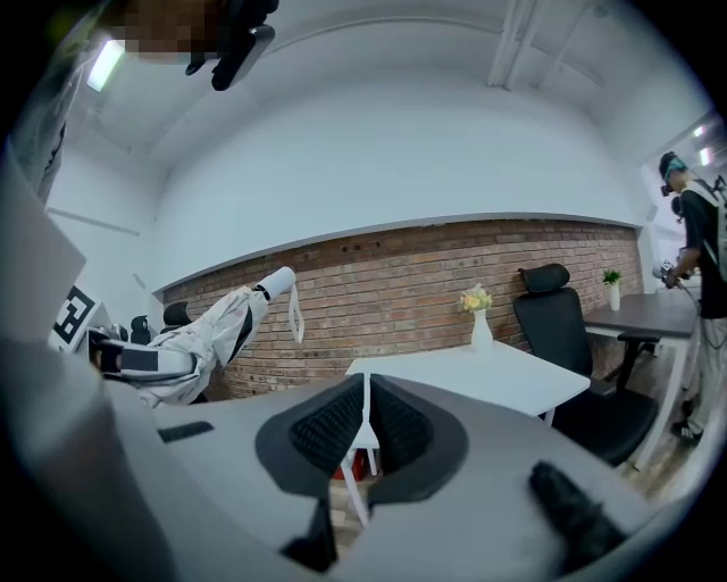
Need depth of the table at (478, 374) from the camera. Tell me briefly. Maybe 52.3 centimetres.
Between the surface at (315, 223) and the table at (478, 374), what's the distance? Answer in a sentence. That's roughly 101.3 centimetres.
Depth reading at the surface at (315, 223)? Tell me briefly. Close to 86.7 centimetres.
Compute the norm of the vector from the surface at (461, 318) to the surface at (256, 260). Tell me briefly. Estimated: 136.4 centimetres.
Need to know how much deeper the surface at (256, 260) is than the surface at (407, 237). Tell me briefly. 14.7 centimetres behind.
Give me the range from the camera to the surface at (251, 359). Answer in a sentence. The surface at (251, 359) sits about 104.8 centimetres away.
